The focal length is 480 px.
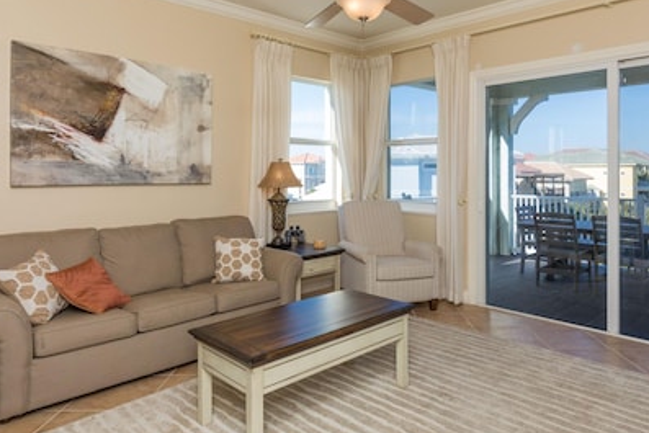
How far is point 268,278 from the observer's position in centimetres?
400

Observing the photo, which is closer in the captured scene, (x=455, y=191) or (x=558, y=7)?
(x=558, y=7)

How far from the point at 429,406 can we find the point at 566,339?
1.71 meters

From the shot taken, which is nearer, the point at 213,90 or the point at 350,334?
the point at 350,334

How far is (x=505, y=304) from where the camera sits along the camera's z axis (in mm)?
4715

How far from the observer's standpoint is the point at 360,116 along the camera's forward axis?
18.3ft

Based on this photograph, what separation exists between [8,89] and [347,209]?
9.83 ft

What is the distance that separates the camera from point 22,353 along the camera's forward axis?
2711 millimetres

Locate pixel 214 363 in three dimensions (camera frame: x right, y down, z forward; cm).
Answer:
(-55, 74, 257)

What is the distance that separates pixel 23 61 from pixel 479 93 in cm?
385

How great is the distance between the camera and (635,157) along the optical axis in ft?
12.2

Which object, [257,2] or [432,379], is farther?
[257,2]

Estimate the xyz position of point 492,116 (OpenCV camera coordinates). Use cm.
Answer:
(168, -100, 468)

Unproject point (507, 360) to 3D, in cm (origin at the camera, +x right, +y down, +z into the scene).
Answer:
(129, 100, 346)

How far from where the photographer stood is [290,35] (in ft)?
16.1

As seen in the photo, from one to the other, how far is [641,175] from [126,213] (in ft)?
13.4

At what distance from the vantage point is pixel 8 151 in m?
3.36

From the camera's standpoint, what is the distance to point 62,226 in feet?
12.0

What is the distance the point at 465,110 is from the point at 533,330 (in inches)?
83.1

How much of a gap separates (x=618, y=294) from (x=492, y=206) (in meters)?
1.33

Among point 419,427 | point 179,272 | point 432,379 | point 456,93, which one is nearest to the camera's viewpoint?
point 419,427

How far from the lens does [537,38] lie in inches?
163

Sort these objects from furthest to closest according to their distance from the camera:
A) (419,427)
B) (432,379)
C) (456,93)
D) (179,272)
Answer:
(456,93)
(179,272)
(432,379)
(419,427)
